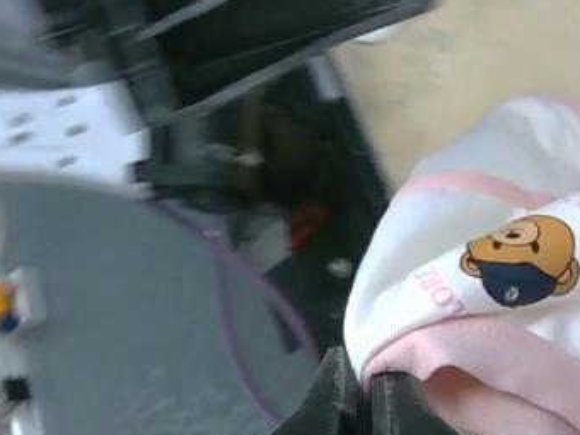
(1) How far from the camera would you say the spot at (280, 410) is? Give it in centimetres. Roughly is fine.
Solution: The spot at (280, 410) sits about 56 cm away.
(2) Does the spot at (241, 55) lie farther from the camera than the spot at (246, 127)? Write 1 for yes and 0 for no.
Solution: 0
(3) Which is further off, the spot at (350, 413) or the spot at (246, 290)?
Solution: The more distant is the spot at (246, 290).
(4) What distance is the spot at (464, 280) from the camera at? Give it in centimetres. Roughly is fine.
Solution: Depth: 14 cm.
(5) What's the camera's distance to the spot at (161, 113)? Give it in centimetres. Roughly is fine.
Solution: Depth: 18 cm.
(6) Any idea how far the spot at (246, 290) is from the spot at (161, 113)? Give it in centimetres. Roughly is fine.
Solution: About 42 cm, straight-line.
